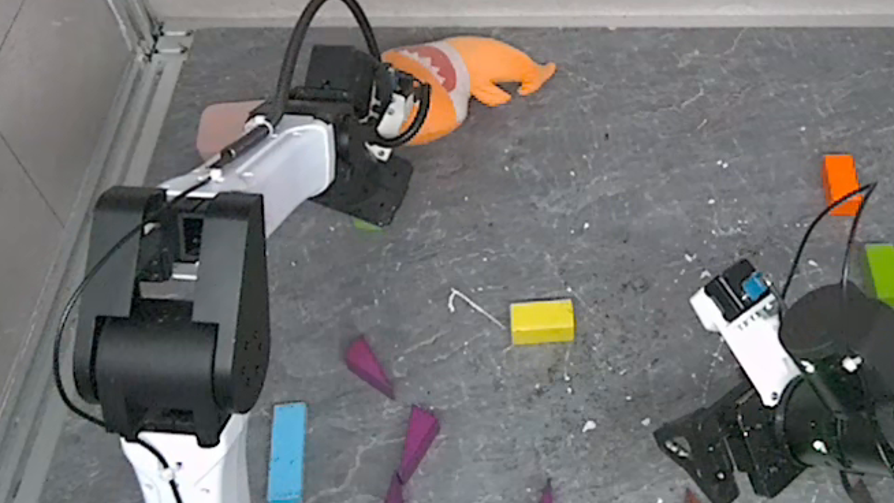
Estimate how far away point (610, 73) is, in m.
1.185
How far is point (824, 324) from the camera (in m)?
0.586
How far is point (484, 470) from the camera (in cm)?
88.5
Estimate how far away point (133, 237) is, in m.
0.548
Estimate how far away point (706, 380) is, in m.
0.937
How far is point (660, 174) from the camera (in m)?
1.087
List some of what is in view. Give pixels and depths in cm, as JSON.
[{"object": "yellow rectangular block", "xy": [555, 323], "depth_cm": 95.1}]
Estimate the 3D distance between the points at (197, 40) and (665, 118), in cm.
58.5
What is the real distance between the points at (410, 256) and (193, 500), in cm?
45.1
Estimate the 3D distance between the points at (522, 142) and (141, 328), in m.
0.600
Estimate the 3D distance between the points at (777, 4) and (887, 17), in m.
0.147
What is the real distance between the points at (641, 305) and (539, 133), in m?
0.242
